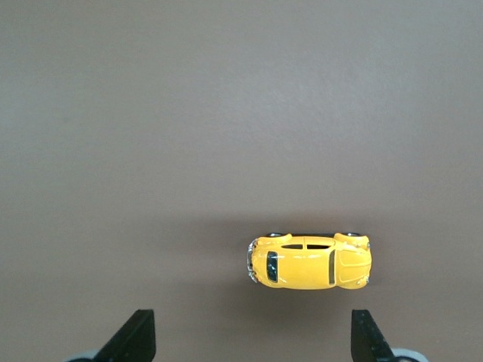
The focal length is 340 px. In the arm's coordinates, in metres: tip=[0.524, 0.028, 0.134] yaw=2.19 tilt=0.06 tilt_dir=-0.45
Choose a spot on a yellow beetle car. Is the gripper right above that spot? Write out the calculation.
Yellow beetle car: pixel (296, 261)
Going straight down, the gripper lands at: (271, 244)
Error right in the image ≈ 0.021 m
Error up in the image ≈ -0.011 m
Image right, in the arm's axes = (cos(yaw), sin(yaw)) = (cos(2.19), sin(2.19)) = (-0.580, 0.814)
Image up, in the arm's axes = (-sin(yaw), cos(yaw)) = (-0.814, -0.580)
Move = error right × image right + error up × image up = 0.021 × (-0.580, 0.814) + (-0.011) × (-0.814, -0.580) = (-0.003, 0.023) m
New position = tip + move = (0.524, 0.028) + (-0.003, 0.023) = (0.521, 0.051) m
Distance to move = √((-0.003)² + 0.023²) = 0.023 m
Lined up (within 0.02 m)? 0.023 ≥ 0.02, so no
